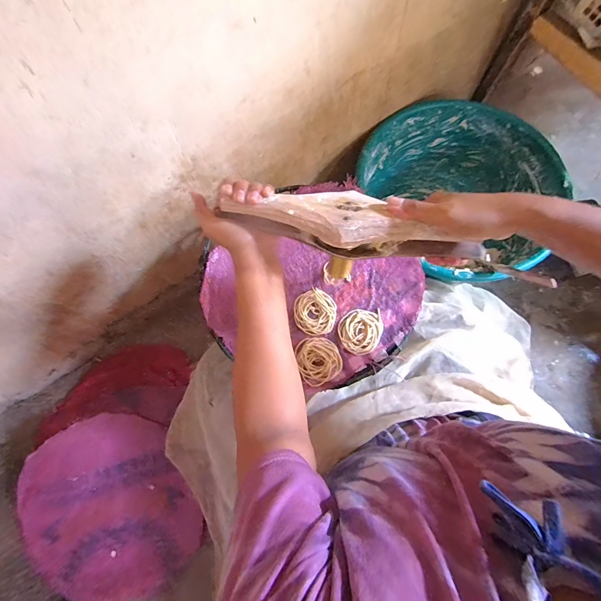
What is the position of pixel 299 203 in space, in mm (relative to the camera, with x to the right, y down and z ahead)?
(-1, -113, 386)

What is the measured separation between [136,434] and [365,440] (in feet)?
1.684

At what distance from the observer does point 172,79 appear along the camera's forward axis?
41.4 cm

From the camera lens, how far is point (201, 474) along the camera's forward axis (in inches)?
27.35

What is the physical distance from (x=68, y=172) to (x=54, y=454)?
611 mm

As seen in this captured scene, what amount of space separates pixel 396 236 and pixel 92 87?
37.6cm

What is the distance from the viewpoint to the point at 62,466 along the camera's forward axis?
0.698m

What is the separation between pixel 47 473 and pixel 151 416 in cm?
22.7

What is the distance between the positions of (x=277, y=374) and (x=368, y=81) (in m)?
0.593

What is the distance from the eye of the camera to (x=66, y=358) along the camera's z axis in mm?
733

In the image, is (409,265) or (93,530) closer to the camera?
(409,265)

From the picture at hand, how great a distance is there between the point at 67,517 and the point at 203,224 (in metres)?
0.678

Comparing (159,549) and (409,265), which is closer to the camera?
(409,265)

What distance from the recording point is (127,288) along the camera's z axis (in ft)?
2.225

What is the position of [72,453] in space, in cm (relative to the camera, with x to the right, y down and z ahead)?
(-48.5, 32.6, 71.0)

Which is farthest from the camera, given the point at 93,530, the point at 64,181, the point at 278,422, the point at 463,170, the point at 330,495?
the point at 463,170

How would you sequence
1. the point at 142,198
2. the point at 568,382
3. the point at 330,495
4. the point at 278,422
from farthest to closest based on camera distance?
the point at 568,382
the point at 142,198
the point at 278,422
the point at 330,495

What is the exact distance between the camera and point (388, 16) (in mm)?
551

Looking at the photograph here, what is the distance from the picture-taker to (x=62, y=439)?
0.722m

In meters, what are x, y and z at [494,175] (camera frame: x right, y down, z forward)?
(0.496, -0.320, 0.853)

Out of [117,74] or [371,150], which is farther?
[371,150]

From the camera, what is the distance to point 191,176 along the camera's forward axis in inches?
21.89

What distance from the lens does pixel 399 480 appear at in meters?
0.286
